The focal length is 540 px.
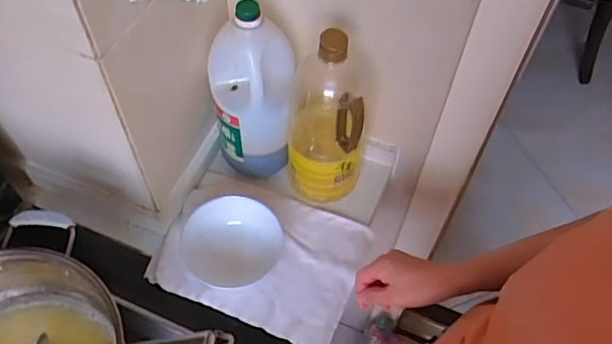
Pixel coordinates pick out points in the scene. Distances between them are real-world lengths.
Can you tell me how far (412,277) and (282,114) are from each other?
290 millimetres

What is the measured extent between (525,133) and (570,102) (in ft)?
0.852

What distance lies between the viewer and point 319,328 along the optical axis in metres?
0.713

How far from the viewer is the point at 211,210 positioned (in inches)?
29.23

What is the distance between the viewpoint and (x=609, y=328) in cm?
27.0

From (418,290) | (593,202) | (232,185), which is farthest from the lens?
(593,202)

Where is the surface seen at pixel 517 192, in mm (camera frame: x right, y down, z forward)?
(757, 73, 1923)

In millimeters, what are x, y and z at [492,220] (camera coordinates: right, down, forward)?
(648, 168, 1862)

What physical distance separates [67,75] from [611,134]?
196.5cm

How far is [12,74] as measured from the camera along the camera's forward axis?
621mm

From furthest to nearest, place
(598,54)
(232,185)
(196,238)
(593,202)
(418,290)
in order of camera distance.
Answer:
1. (598,54)
2. (593,202)
3. (232,185)
4. (196,238)
5. (418,290)

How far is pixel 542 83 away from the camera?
2.053 meters

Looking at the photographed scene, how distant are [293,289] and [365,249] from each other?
4.81 inches

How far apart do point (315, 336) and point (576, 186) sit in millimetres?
1543

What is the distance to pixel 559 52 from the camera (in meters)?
2.059

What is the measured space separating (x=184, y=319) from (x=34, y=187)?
12.88 inches

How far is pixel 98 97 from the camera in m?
0.627

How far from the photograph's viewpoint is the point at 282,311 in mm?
724

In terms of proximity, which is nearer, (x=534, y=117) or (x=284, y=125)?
(x=284, y=125)

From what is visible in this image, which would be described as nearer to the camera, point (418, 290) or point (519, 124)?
point (418, 290)

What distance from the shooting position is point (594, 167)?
1949mm

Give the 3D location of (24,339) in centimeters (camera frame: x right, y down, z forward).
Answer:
(-33.0, 19.6, 62.7)

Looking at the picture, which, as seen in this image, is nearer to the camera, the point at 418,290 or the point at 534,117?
the point at 418,290
